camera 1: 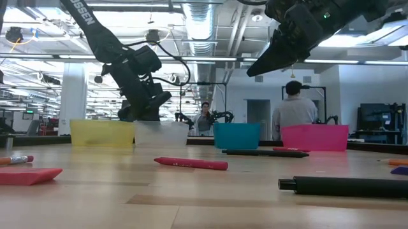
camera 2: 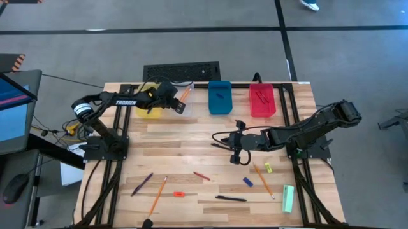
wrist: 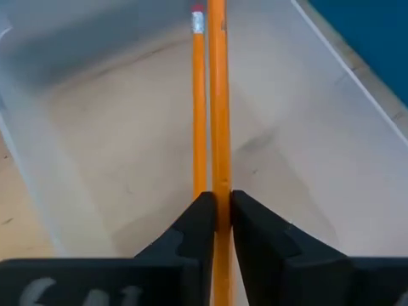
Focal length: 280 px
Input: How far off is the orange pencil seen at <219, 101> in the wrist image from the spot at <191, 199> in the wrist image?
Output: approx 65 mm
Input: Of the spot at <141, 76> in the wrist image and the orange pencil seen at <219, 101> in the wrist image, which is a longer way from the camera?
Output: The spot at <141, 76> in the wrist image lies farther out.
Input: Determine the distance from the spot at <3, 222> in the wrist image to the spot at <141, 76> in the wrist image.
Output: About 106 mm.
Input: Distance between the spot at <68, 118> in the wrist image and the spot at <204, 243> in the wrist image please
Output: 119 mm
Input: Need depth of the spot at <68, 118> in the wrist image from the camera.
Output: Somewhere near 148 mm.
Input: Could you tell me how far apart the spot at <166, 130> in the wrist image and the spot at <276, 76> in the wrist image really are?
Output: Roughly 85 mm in a straight line.
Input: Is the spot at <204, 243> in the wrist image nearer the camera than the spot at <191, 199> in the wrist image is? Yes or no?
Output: yes
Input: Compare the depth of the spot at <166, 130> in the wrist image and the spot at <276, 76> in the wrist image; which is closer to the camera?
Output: Going with the spot at <166, 130> in the wrist image.
